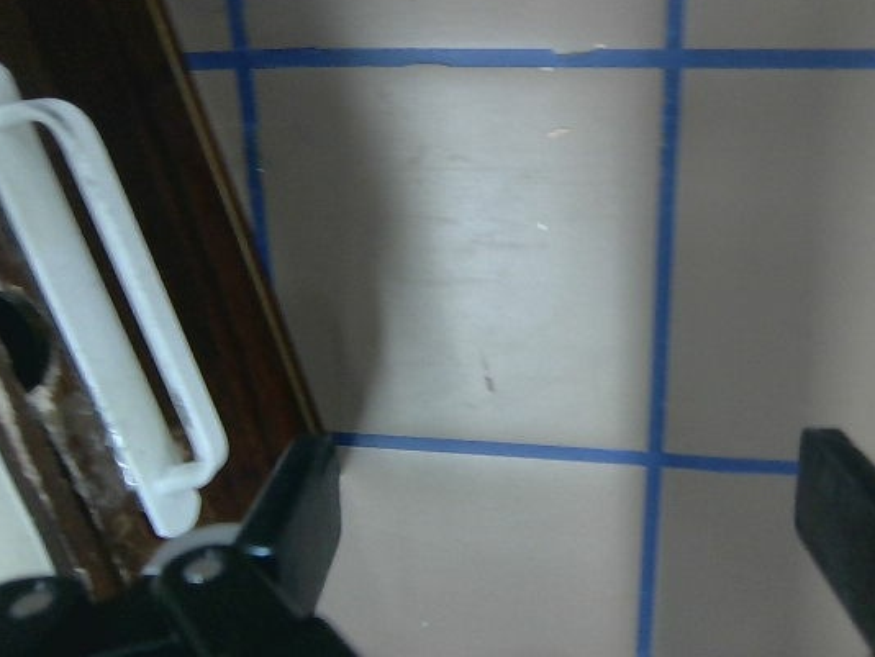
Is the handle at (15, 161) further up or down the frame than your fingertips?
Up.
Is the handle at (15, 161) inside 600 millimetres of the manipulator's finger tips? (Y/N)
Y.
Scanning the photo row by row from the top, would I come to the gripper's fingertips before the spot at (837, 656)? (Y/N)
Y.
